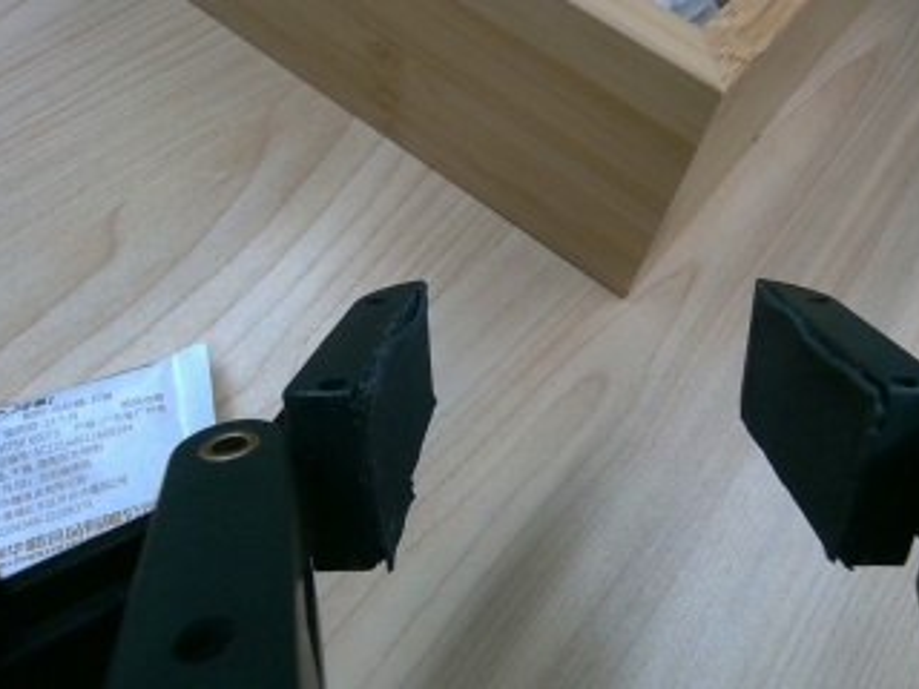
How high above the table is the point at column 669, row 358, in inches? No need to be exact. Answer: roughly 0 inches
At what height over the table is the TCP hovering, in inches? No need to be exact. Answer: roughly 2 inches
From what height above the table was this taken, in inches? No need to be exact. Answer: roughly 6 inches
